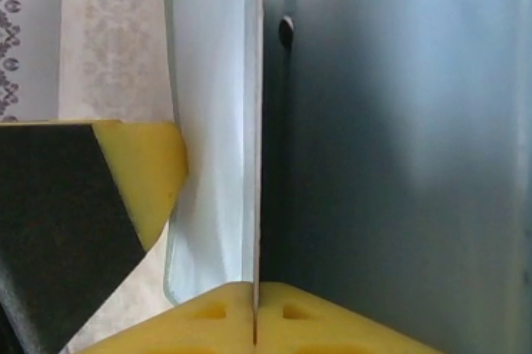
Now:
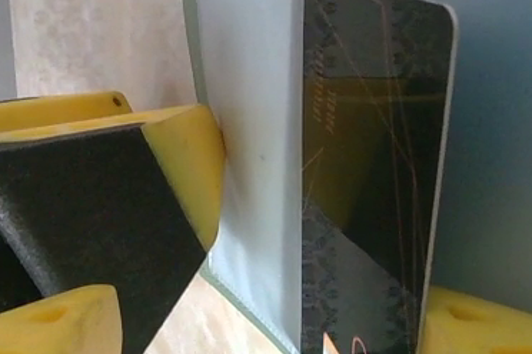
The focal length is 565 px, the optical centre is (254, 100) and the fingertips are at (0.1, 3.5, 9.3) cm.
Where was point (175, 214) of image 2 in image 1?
[117, 210]
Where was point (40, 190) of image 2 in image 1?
out of view
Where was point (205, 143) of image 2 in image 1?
[163, 155]
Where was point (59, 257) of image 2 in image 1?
[0, 231]
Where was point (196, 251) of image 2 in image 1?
[135, 249]
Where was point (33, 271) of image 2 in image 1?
out of view
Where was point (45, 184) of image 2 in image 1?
out of view
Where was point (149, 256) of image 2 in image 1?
[87, 245]
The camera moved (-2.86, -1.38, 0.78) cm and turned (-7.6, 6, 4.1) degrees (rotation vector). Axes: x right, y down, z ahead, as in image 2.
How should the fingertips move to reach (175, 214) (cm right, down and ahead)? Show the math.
In image 1: (117, 210)
Lens distortion: small
With the camera's turn undone = (117, 210) rotated by (7.6, -6, -4.1) degrees = (61, 148)
Parallax in x = 61 − 175 = -114 px
Pixels from centre = 61 − 254 = -193 px
Depth = (focal length × move right − pixels from centre × move ahead) ÷ parallax = (565 × (-2.86) − (-193) × 0.78) ÷ (-114) = (-1615.9 − (-150.54)) ÷ (-114) = -1465.36 ÷ (-114) = 12.9 cm
Right of the camera = (x − centre x) × depth ÷ focal length = (175 − 254) × 12.9 ÷ 565 = -1.8 cm
Down from the camera = (y − centre y) × depth ÷ focal length = (214 − 100) × 12.9 ÷ 565 = 2.6 cm
Offset = (right, down, depth) − fingertips = (-1.8, 2.6, 12.9) − (0.1, 3.5, 9.3) = (-1.9, -0.9, 3.6) cm
If I closed now, would that point be between the fingertips? no
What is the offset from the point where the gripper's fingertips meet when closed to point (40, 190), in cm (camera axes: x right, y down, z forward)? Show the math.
In image 1: out of view, so can't triangulate
Depth ≈ 11.0 cm
Right of the camera = (x − centre x) × depth ÷ focal length = (40 − 254) × 11.0 ÷ 565 = -4.2 cm
Down from the camera = (y − centre y) × depth ÷ focal length = (190 − 100) × 11.0 ÷ 565 = 1.8 cm
Offset = (right, down, depth) − fingertips = (-4.2, 1.8, 11.0) − (0.1, 3.5, 9.3) = (-4.3, -1.7, 1.7) cm
If I closed now, would that point be between the fingertips? no
